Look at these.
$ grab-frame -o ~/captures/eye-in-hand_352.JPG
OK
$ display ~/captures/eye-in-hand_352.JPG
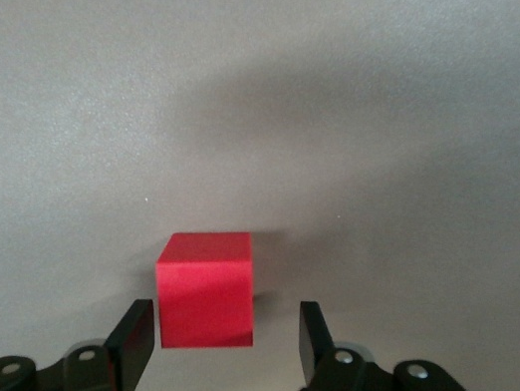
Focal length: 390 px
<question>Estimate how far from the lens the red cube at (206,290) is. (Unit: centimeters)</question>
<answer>The red cube at (206,290) sits about 13.9 centimeters away.</answer>
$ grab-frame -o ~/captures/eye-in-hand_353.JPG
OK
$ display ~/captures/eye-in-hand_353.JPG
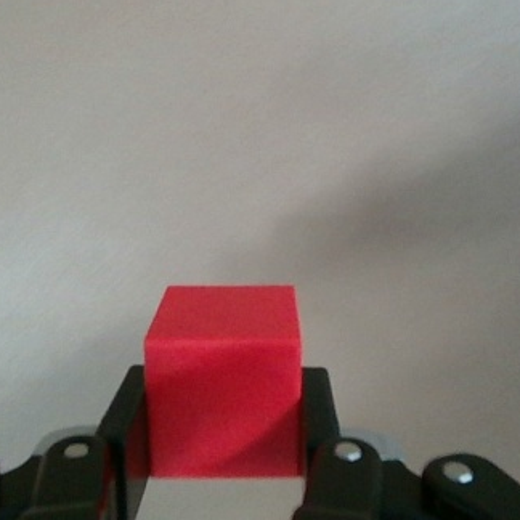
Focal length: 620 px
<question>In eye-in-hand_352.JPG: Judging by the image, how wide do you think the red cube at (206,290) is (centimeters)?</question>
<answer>Approximately 3.5 centimeters.</answer>
